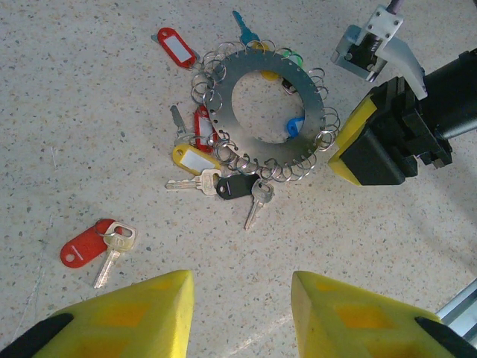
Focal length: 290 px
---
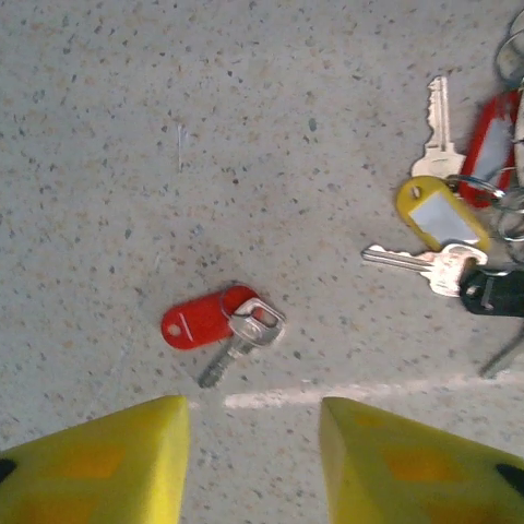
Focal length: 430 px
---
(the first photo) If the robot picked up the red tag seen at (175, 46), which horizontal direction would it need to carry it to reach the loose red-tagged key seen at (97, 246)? left
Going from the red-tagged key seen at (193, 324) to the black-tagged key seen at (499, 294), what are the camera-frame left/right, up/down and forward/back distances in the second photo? 0.139 m right, 0.014 m up, 0.006 m back
